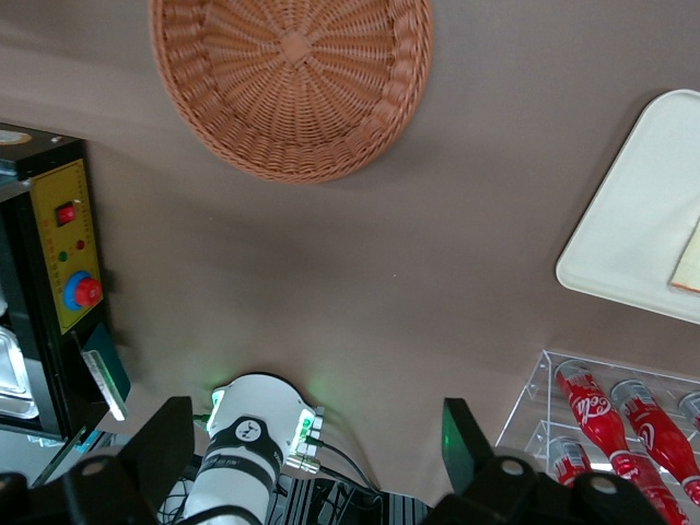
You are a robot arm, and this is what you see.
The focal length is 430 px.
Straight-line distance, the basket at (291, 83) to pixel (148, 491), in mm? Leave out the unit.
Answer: 469
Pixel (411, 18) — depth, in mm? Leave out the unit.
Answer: 427
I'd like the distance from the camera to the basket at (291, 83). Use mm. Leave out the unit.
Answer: 494
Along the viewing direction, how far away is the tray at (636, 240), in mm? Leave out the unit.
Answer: 552
